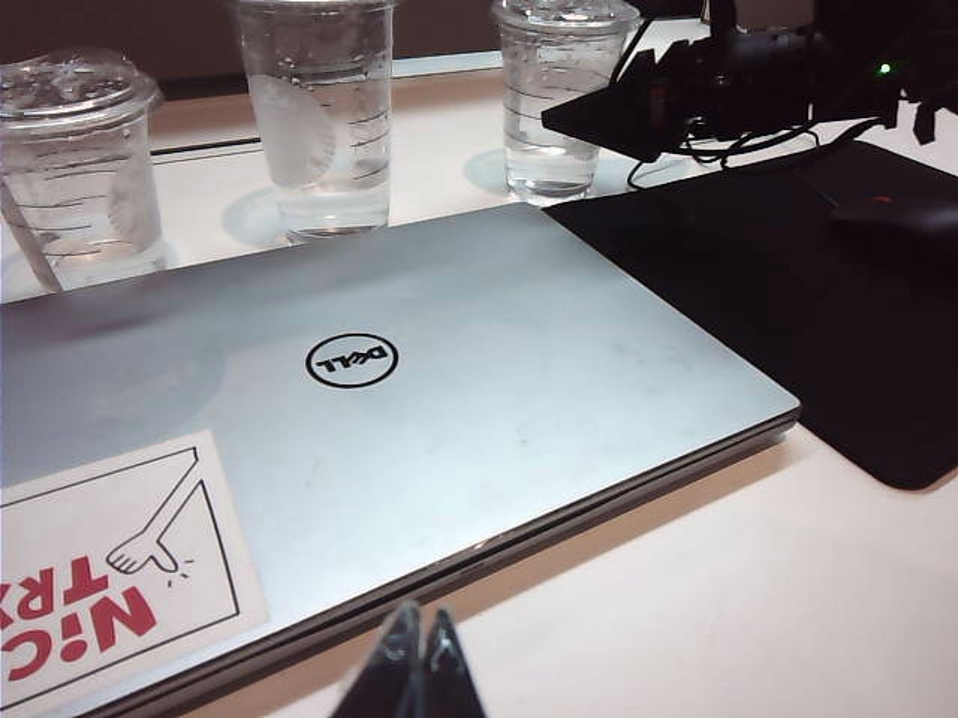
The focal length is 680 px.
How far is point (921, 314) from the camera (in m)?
0.39
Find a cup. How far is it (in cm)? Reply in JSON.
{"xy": [318, 56], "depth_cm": 33.7}
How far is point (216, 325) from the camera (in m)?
0.32
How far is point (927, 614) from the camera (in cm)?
23.7
